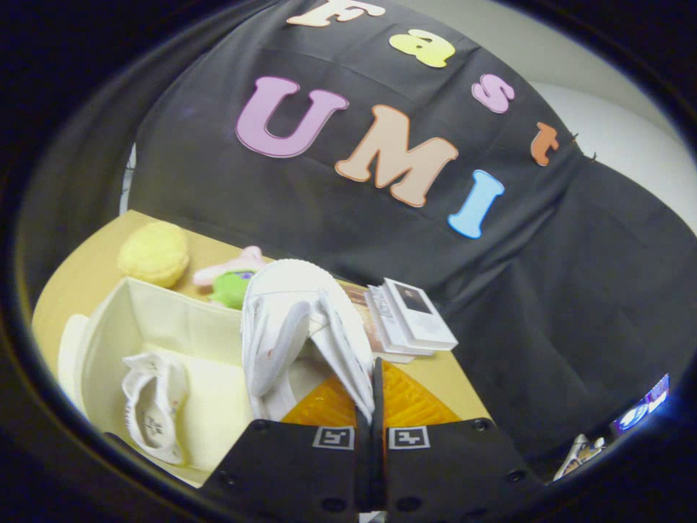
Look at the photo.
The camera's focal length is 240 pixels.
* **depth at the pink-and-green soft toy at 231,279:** 42 centimeters.
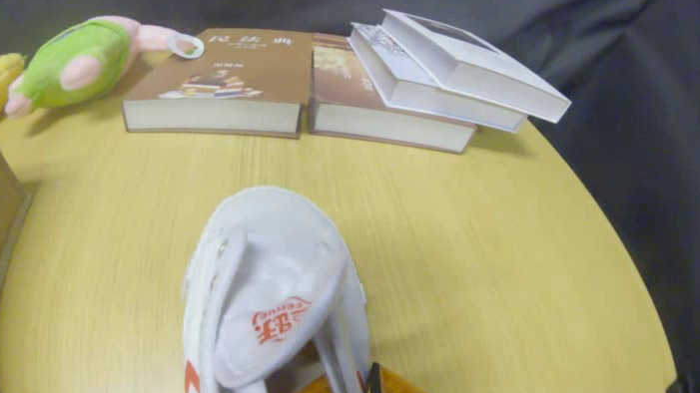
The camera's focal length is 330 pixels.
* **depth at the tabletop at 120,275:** 16 centimeters.
